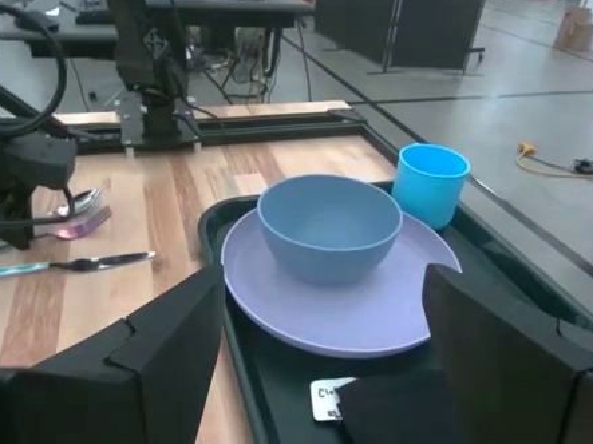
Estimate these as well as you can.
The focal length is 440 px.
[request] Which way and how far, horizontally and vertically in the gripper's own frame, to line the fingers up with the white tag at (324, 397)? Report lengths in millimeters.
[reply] Shift 23 millimeters right and 215 millimeters down.
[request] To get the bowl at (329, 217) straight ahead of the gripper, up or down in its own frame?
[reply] Go down.
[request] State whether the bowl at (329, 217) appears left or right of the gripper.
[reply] Easy: right.
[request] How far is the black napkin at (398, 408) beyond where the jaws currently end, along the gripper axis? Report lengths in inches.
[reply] Roughly 6.7 inches.
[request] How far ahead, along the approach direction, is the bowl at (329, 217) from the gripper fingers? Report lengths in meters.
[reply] Approximately 0.381 meters.
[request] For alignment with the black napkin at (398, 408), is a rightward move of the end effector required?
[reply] Yes
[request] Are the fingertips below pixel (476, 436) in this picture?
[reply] No.
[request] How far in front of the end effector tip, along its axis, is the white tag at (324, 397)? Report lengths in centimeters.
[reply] Roughly 17.9 centimeters ahead of the tips.
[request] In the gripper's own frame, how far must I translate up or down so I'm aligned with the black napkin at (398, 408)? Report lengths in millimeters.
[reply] You'd move 217 millimeters down.
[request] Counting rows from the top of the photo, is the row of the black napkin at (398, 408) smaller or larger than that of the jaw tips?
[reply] The row number is larger for the black napkin at (398, 408).
